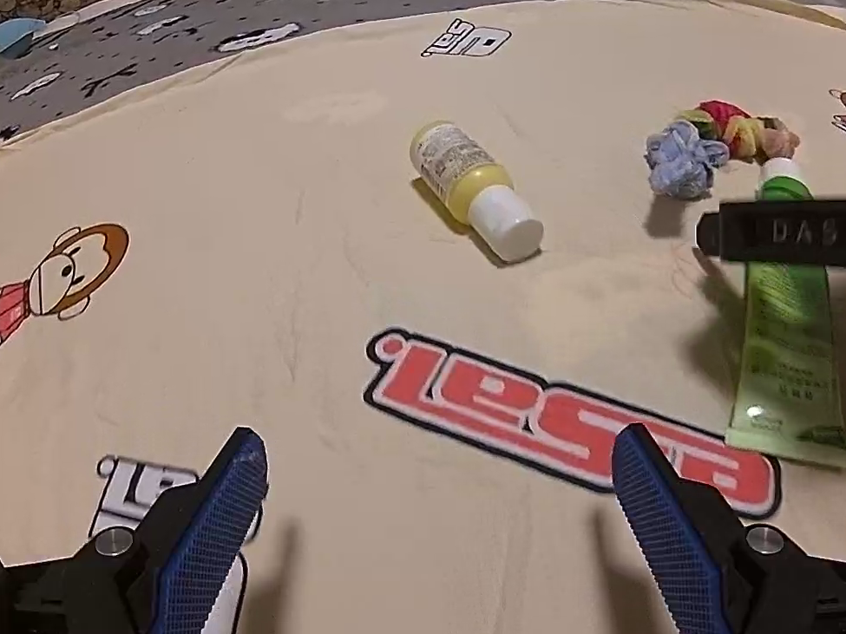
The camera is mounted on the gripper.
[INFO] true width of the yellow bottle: 3 centimetres
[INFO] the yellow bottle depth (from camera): 23 centimetres
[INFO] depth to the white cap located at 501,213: 21 centimetres
